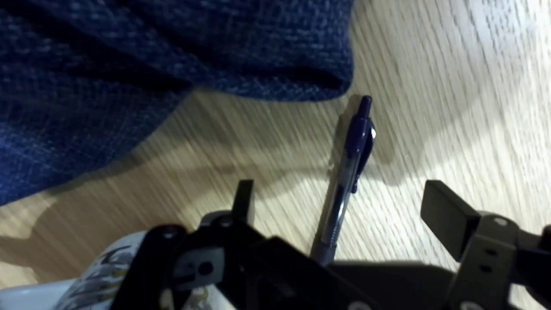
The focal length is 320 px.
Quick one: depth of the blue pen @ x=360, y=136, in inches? ~6.4 in
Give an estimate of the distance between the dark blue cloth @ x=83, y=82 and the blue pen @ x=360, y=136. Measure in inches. ~4.8 in
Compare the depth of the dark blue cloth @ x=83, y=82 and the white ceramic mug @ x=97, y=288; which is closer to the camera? The dark blue cloth
